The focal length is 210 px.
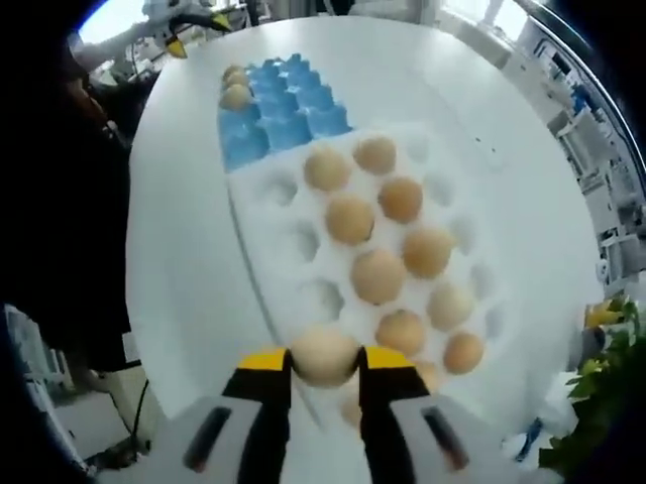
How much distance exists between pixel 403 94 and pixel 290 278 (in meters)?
0.34

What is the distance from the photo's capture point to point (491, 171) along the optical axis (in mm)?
241

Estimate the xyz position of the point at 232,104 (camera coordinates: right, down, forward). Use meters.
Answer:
(-0.116, -0.179, 0.200)

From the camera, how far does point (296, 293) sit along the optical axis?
166 millimetres

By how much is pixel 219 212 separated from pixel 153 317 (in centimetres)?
15.4

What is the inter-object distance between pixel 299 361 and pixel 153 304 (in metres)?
0.21

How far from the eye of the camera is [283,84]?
8.79 inches

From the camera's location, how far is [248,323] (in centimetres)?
18.8

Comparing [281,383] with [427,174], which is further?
[427,174]

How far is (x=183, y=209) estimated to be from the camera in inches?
8.38

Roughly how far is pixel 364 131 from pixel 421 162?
70mm

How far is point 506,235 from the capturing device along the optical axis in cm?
21.7

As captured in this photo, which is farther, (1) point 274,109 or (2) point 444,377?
(1) point 274,109

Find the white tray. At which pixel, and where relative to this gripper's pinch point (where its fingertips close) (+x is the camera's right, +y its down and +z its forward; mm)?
(264, 242), offset (-63, -60, 48)

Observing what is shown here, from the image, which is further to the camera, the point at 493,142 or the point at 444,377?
the point at 493,142

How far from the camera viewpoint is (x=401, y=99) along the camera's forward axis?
0.867 ft

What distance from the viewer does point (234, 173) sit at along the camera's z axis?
0.619 feet

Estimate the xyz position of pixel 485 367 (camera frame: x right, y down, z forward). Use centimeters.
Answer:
(18.1, 13.6, 16.1)
